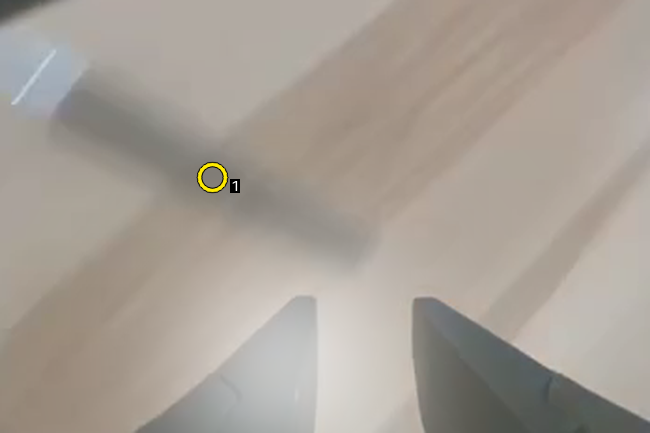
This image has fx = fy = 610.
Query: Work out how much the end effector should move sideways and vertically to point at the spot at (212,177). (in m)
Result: left 0.036 m / up 0.014 m
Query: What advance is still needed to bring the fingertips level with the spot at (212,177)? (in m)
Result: 0.050 m
